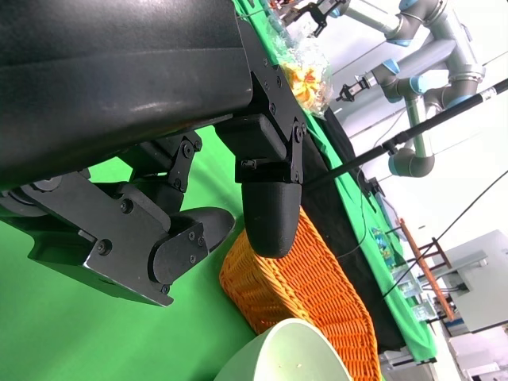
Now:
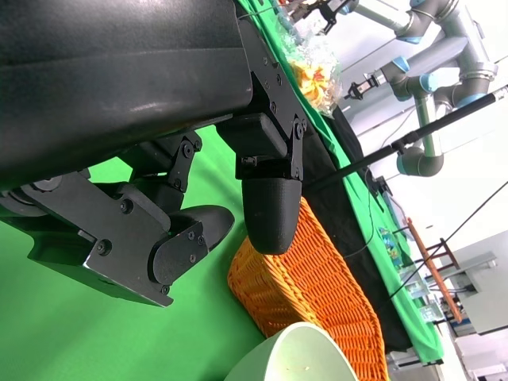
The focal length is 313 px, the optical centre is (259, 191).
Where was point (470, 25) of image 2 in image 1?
[458, 28]
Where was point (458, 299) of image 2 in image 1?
[451, 299]
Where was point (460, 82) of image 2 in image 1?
[449, 84]
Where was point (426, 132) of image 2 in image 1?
[416, 132]
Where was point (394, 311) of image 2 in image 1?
[388, 310]
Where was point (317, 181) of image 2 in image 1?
[310, 182]
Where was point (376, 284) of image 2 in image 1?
[369, 284]
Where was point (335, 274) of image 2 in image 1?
[327, 273]
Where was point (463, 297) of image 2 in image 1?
[455, 296]
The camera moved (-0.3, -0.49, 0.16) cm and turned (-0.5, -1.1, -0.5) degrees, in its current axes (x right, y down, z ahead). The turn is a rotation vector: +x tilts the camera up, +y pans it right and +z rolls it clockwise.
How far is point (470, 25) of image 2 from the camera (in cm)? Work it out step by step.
Same point in image 1: (458, 28)
Lens distortion: small
With the camera's turn undone = (458, 28) rotated by (0.5, 1.1, 0.5) degrees = (469, 24)
Shift in x = 469 - 470 = -1 px, too small to triangulate
Depth by eye ≈ 141.4 cm
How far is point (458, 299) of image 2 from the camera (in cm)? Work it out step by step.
Same point in image 1: (451, 299)
Lens distortion: small
With the camera's turn undone = (451, 299) rotated by (0.5, 1.1, 0.5) degrees = (458, 299)
Shift in x = 458 - 458 = 0 px, too small to triangulate
Depth by eye ≈ 139.3 cm
